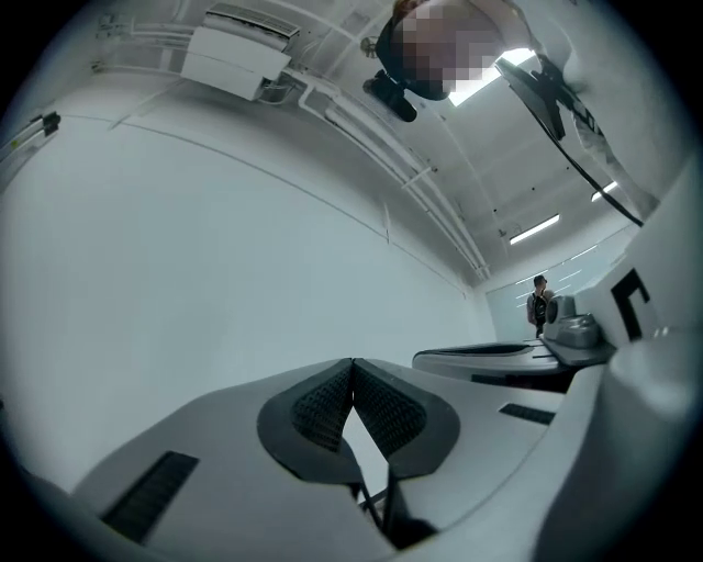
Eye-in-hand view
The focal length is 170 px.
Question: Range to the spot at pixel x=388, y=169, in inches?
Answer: ~54.9 inches

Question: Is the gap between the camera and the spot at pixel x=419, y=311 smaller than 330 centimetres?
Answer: Yes

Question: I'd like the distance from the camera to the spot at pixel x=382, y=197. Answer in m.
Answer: ~1.743 metres

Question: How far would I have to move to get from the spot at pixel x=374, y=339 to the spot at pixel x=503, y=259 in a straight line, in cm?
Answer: ~421.2 centimetres

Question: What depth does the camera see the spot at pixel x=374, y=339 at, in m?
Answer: ~1.034 metres

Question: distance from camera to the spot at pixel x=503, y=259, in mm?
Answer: ~3167 millimetres

